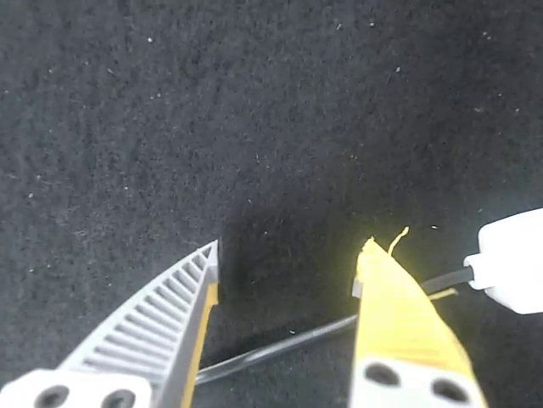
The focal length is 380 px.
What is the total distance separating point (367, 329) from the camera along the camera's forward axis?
0.088m

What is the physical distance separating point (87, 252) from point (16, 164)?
38 mm

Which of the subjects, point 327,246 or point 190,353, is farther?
point 327,246

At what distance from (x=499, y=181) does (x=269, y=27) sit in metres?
0.098

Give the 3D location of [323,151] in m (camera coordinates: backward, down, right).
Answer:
(-0.135, -0.016, 0.022)

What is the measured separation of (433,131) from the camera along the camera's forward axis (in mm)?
136

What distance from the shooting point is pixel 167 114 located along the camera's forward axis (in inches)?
5.17

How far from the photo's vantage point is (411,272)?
139 mm

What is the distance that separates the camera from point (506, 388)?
0.469 feet

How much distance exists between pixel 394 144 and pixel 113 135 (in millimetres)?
97

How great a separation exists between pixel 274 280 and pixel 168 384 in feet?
0.217

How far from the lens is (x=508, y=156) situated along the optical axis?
0.453ft

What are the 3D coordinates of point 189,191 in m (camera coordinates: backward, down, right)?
(-0.133, -0.002, -0.025)

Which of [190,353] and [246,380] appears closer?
[190,353]

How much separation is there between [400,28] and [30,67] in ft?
0.410

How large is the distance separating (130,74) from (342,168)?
3.11 inches

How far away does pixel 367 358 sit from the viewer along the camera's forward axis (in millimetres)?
79

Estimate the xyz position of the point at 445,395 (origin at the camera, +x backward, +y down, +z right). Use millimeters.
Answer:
(-72, 37, 34)

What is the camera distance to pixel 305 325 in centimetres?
13.9

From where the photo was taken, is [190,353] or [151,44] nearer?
[190,353]

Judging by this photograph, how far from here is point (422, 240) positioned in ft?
0.455
